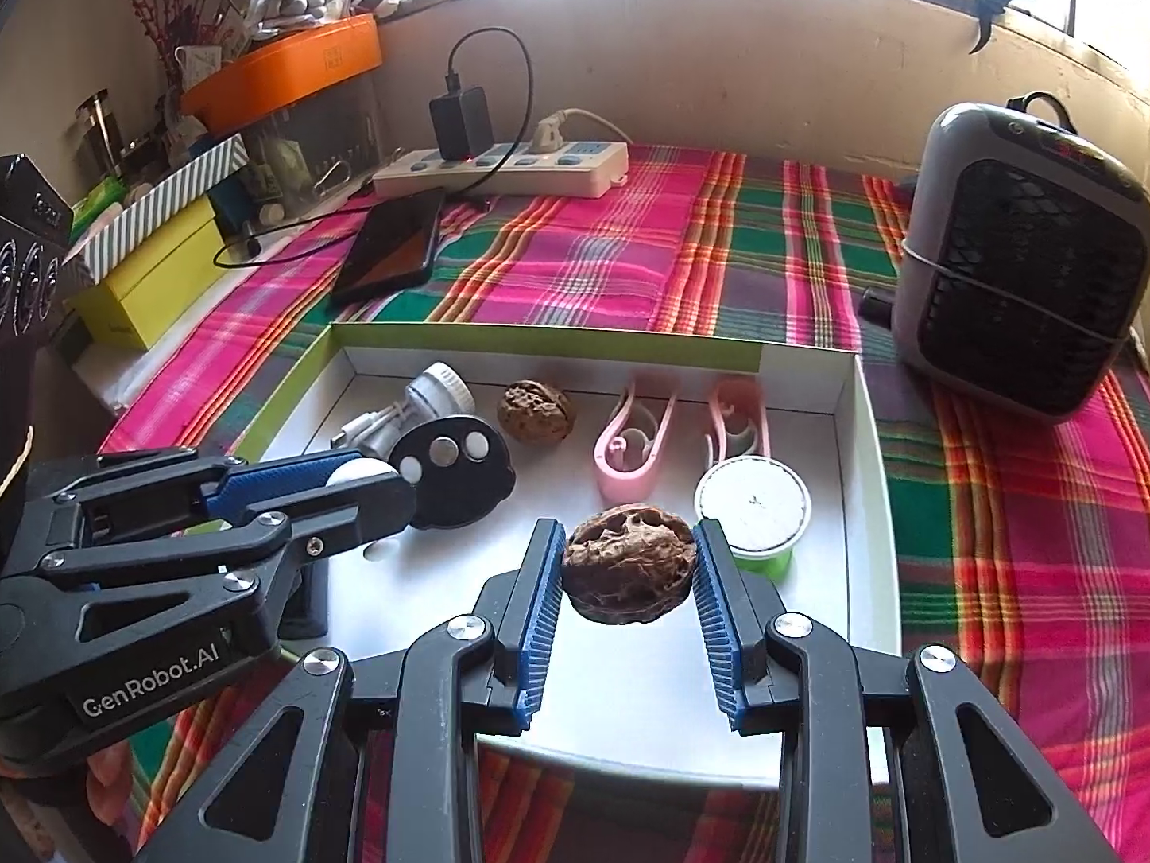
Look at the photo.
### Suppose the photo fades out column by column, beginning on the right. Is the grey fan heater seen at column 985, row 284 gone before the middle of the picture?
yes

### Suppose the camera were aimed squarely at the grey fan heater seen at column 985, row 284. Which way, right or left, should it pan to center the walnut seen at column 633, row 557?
left

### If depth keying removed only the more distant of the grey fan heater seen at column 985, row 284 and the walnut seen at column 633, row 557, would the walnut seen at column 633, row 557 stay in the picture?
yes

